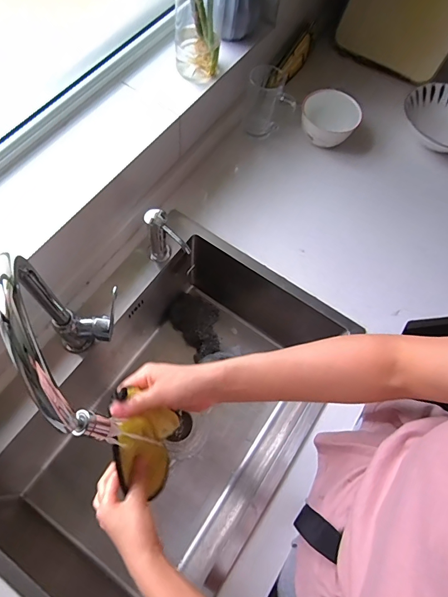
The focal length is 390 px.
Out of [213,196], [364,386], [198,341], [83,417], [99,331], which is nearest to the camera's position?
[83,417]

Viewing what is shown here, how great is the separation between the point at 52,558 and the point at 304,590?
16.55 inches

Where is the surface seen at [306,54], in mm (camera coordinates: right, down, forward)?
(201, -602, 983)

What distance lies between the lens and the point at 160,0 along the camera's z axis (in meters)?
0.682

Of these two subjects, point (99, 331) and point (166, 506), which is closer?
point (99, 331)

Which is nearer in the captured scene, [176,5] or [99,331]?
[99,331]

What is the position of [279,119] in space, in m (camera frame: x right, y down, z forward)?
(0.119, -0.396, 0.877)

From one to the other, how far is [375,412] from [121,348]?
0.491 meters

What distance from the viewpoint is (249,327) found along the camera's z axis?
2.992ft

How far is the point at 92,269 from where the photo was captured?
72.0cm

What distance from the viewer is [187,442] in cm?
80.0

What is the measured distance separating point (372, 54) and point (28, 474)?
63.27 inches

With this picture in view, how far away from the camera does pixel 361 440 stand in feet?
1.607

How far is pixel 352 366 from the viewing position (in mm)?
440

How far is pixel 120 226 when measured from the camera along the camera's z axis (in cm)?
74.1

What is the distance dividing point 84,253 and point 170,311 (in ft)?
0.805

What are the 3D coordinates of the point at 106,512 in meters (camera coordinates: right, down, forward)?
(-0.150, 0.272, 0.476)

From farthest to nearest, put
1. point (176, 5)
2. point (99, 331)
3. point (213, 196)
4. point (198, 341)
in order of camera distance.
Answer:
point (213, 196) > point (198, 341) > point (176, 5) > point (99, 331)

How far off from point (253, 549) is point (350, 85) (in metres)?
1.048

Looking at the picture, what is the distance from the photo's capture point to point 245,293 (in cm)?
93.7

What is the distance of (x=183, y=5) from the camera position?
2.229ft

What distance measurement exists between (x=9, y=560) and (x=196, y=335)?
50.5 centimetres

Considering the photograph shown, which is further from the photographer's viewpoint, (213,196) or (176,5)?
(213,196)
